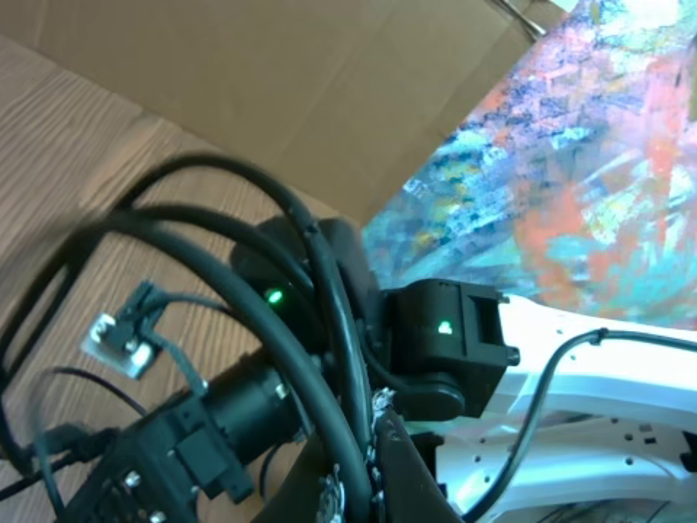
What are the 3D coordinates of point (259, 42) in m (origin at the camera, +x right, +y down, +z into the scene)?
(-0.129, -0.318, 0.690)

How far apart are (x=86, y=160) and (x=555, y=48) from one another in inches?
27.23

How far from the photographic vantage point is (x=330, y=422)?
7.4cm

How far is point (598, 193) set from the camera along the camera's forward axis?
0.887m

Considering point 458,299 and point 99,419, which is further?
point 99,419

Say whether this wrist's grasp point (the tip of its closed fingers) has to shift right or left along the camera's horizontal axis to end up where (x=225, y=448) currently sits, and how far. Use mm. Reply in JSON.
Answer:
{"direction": "left", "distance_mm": 68}

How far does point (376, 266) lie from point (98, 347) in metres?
0.795

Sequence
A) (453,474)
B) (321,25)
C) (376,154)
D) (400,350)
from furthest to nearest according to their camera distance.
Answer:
(376,154) > (321,25) > (453,474) > (400,350)

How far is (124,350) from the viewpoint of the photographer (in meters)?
0.271

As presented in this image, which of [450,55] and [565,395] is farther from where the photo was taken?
[450,55]

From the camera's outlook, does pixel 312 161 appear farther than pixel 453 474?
Yes

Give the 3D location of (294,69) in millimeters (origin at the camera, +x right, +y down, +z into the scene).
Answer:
(-82, -290, 714)

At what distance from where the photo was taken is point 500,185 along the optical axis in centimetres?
88.1

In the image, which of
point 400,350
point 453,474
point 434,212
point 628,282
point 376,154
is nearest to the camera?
point 400,350

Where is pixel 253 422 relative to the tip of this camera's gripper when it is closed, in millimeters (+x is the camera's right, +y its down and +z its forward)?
(-58, 60, 182)

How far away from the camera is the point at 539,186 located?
2.888ft

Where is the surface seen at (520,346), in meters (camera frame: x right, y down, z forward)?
(0.104, 0.051, 0.281)

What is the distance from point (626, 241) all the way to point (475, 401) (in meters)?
0.868

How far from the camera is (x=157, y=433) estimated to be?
228mm

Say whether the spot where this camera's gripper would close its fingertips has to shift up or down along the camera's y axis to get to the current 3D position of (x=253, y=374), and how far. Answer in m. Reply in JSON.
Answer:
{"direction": "down", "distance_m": 0.034}

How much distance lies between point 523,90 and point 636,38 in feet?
0.572

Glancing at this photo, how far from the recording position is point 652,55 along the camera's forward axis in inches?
27.79

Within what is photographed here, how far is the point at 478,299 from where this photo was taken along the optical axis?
0.300m

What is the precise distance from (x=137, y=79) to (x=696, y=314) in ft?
4.391

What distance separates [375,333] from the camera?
0.282 m

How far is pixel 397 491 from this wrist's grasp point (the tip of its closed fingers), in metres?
0.035

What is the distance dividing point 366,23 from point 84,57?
41.9 cm
